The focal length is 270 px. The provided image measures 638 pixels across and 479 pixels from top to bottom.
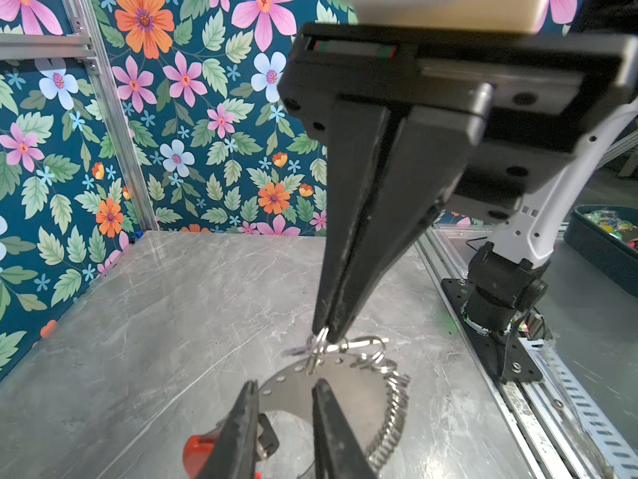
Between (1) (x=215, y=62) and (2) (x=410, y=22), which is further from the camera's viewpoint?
(1) (x=215, y=62)

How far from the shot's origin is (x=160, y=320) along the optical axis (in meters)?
0.454

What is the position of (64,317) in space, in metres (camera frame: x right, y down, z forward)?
(-0.479, 0.138, 0.446)

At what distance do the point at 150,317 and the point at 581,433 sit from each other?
64.9 cm

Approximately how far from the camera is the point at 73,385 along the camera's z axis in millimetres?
349

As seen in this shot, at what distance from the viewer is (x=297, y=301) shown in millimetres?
517

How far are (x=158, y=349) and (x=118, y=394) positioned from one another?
76 millimetres

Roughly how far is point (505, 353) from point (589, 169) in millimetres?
257

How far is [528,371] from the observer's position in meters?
0.430

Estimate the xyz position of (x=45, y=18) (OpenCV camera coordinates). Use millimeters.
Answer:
(-491, -373, 426)

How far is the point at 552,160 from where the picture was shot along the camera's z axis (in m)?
0.100

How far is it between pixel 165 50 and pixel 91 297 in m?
0.501

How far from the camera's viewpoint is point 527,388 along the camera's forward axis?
41.7 cm

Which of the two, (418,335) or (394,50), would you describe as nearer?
(394,50)

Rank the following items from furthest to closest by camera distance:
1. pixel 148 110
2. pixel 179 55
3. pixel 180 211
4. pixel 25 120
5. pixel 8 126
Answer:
pixel 180 211 → pixel 148 110 → pixel 179 55 → pixel 25 120 → pixel 8 126

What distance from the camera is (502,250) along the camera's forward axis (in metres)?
0.410

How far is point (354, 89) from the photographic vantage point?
0.095 meters

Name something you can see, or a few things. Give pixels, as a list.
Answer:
- small silver ring (314, 361)
